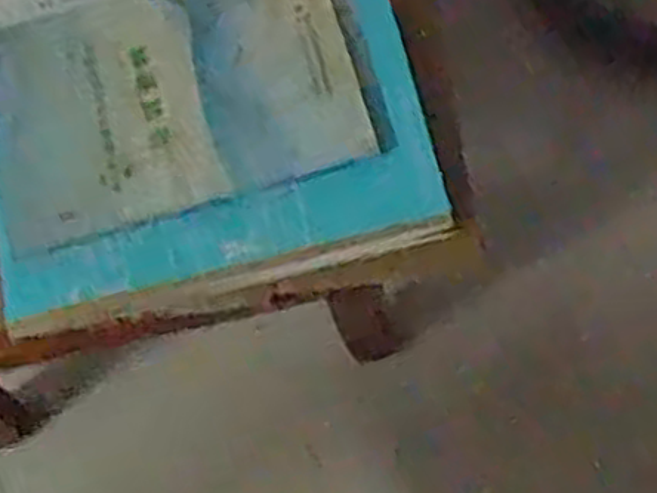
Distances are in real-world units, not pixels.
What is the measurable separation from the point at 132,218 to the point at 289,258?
0.09 metres

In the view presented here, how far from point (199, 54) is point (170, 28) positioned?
2.2 cm

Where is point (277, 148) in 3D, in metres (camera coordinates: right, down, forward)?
(-0.027, -0.052, 0.546)

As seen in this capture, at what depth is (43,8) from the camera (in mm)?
571

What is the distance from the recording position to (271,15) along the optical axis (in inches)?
22.35

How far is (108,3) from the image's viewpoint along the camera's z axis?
56.8 cm

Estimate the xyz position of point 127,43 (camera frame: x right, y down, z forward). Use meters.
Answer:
(-0.111, -0.112, 0.559)

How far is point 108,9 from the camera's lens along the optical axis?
1.860 feet

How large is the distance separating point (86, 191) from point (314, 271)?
5.10 inches

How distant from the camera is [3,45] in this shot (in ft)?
1.84

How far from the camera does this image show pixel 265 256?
541mm

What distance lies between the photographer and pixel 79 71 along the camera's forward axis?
561mm

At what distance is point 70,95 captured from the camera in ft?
1.83

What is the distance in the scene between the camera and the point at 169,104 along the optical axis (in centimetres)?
55.9

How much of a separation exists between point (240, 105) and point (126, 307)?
0.405 ft

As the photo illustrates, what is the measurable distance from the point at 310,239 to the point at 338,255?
0.061 ft

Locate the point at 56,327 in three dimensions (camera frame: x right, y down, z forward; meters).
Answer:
(-0.144, 0.043, 0.543)

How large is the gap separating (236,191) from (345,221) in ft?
0.20
